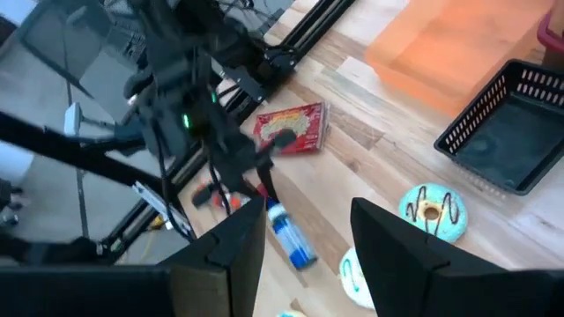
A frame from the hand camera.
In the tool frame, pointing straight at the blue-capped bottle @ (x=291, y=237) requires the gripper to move down.
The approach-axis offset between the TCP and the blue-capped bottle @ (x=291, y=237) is 27.7 centimeters.
